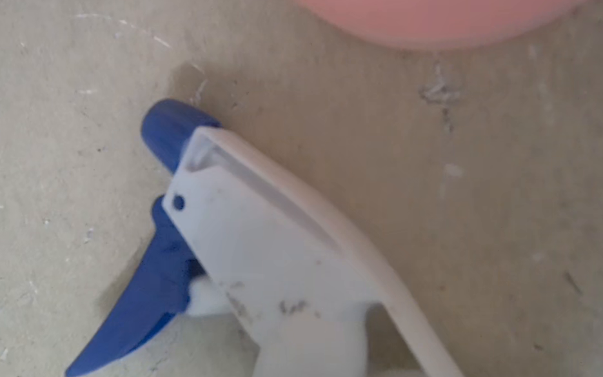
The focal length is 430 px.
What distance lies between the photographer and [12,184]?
13.6cm

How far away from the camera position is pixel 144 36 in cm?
11.2

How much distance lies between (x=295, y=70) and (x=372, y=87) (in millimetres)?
18

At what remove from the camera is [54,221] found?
13.1cm

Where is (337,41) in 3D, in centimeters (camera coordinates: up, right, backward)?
(3.0, 0.8, -9.4)

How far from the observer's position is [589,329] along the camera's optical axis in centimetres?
8.3

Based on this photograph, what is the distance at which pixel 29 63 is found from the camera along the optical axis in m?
0.128

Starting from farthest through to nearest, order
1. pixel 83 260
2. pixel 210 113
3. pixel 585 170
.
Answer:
pixel 83 260 → pixel 210 113 → pixel 585 170

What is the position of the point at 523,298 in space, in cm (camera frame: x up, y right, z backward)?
(-2.0, 4.2, -8.7)

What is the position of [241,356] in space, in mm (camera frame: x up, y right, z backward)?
(-40, -16, -112)

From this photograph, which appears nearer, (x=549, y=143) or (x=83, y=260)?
(x=549, y=143)

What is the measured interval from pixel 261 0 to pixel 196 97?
0.090 feet

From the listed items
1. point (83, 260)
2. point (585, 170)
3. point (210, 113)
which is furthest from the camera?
point (83, 260)

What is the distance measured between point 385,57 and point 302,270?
4.4 cm

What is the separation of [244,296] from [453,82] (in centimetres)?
5.8

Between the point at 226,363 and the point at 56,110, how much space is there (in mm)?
85

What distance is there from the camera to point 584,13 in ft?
0.255

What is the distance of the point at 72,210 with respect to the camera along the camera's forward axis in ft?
0.419

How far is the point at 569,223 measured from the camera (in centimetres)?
8.2

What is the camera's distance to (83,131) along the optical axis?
0.403 ft

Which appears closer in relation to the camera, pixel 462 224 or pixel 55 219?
pixel 462 224

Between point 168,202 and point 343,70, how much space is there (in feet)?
0.155

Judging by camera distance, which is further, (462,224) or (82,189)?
(82,189)
